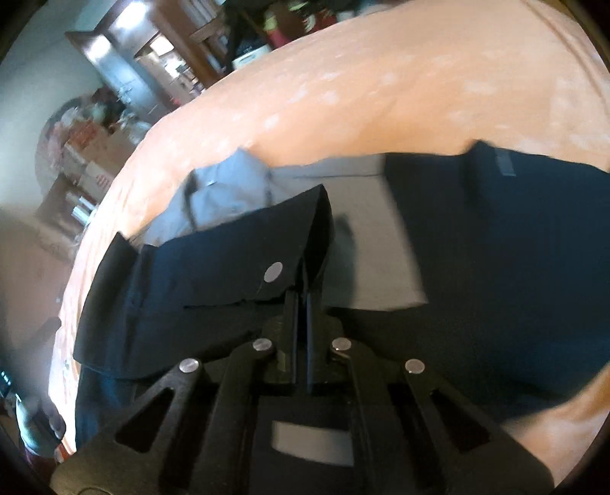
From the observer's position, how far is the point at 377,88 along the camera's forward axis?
0.262m

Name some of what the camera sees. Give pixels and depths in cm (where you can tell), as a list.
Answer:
- broad navy panel (496, 248): 11.4 cm
- silver snap (273, 272)

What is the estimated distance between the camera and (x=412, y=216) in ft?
0.525

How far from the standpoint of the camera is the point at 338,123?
0.260 metres

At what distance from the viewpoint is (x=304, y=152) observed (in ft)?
0.859

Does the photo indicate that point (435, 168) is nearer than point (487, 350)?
No

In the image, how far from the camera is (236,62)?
1083mm

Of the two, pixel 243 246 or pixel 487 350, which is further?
pixel 243 246

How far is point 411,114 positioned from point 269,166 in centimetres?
17.7

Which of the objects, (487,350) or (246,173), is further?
(246,173)

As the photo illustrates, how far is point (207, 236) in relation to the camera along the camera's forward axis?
0.752ft

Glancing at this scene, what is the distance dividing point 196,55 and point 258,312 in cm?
205.8

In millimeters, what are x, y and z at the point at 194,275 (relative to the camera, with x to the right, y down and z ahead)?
(-104, 30, 208)

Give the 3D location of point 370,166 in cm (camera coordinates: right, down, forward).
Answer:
(6.3, -7.3, 20.4)

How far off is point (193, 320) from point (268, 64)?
83.9 centimetres

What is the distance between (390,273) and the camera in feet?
0.476

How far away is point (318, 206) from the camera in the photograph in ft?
0.536

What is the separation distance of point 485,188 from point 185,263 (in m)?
0.282
